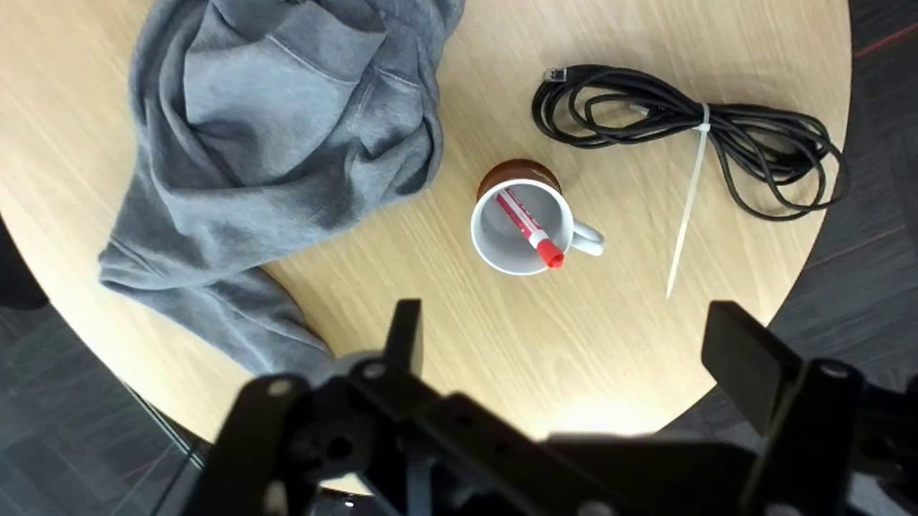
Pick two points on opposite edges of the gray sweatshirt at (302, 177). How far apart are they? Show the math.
Actual size ~ 27.7 cm
Opposite edges: (136, 150), (411, 196)
Apparent size = sqrt((411 - 136)**2 + (196 - 150)**2) = 279 px
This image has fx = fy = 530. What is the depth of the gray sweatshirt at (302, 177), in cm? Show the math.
Distance = focal length * actual size / apparent size = 530 * 27.7 / 279 = 52.6 cm
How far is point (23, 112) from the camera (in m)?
0.570
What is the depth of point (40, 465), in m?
1.823
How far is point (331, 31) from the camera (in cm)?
40.2
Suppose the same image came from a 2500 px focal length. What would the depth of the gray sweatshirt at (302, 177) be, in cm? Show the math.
Distance = focal length * actual size / apparent size = 2500 * 27.7 / 279 = 248.2 cm
